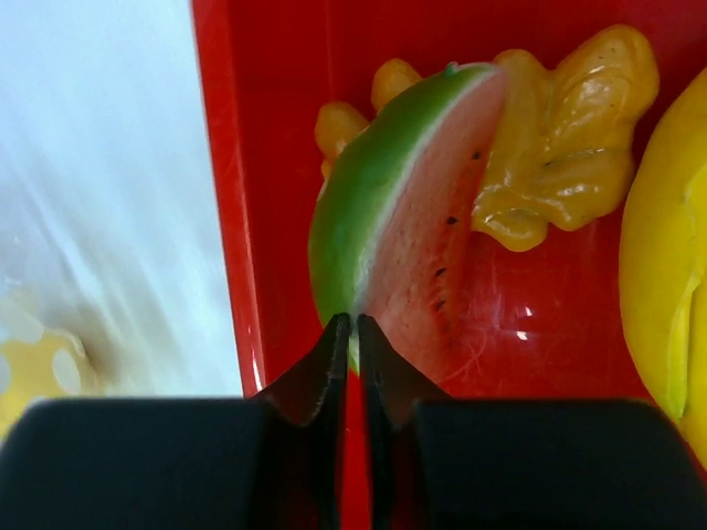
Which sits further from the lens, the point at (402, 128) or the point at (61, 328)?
My answer is the point at (61, 328).
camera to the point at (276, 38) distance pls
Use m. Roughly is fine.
0.16m.
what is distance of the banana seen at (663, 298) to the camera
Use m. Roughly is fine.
Looks like 0.13m.
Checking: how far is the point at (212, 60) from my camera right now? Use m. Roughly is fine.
Around 0.14m.
